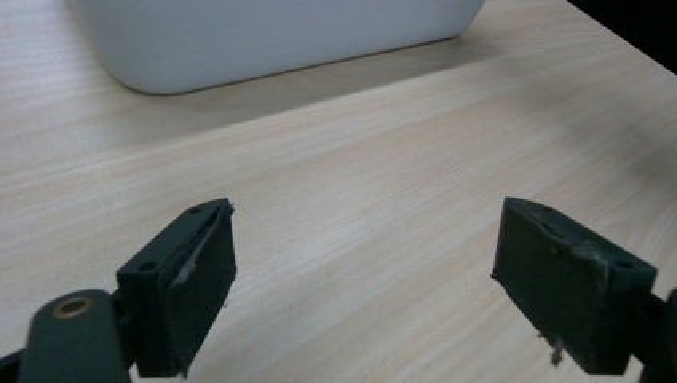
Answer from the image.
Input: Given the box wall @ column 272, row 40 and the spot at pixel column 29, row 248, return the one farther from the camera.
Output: The box wall @ column 272, row 40 is further away.
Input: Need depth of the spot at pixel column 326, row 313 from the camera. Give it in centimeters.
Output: Close to 14.6 centimeters.
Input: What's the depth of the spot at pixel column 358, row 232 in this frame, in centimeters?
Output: The depth is 17.3 centimeters.
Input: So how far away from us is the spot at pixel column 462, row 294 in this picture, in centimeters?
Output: Around 16.9 centimeters.
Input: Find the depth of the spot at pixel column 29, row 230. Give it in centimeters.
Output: Around 13.4 centimeters.
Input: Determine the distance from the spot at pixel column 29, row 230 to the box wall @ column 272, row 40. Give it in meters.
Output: Estimated: 0.145 meters.
